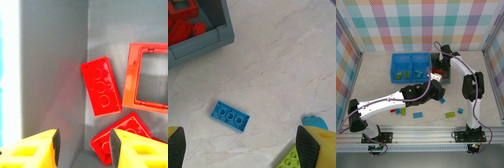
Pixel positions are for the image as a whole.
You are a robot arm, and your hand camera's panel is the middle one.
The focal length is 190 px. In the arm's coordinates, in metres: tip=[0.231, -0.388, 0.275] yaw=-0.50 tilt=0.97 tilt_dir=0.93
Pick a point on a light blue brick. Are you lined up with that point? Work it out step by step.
Light blue brick: at (230, 116)
Where the gripper would land if it went straight down: (211, 158)
Gap right in the picture ≈ 0.028 m
Gap up in the picture ≈ 0.066 m
Picture right, in the arm's axes = (cos(yaw), sin(yaw)) = (cos(-0.50), sin(-0.50)) = (0.878, -0.479)
Picture up, in the arm's axes = (-sin(yaw), cos(yaw)) = (0.479, 0.878)
Move = gap right × picture right + gap up × picture up = 0.028 × (0.878, -0.479) + 0.066 × (0.479, 0.878) = (0.056, 0.045) m
Goal = tip + move = (0.231, -0.388) + (0.056, 0.045) = (0.287, -0.343) m
Distance to move = √(0.056² + 0.045²) = 0.072 m
Lined up (within 0.02 m)? 0.072 ≥ 0.02, so no
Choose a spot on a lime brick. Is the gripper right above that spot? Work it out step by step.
Lime brick: at (290, 167)
Where the gripper would land if it went straight down: (211, 158)
Gap right in the picture ≈ 0.129 m
Gap up in the picture ≈ -0.016 m
Picture right, in the arm's axes = (cos(yaw), sin(yaw)) = (cos(-0.50), sin(-0.50)) = (0.878, -0.479)
Picture up, in the arm's axes = (-sin(yaw), cos(yaw)) = (0.479, 0.878)
Move = gap right × picture right + gap up × picture up = 0.129 × (0.878, -0.479) + (-0.016) × (0.479, 0.878) = (0.106, -0.076) m
Goal = tip + move = (0.231, -0.388) + (0.106, -0.076) = (0.337, -0.464) m
Distance to move = √(0.106² + (-0.076)²) = 0.130 m
Lined up (within 0.02 m)? 0.130 ≥ 0.02, so no
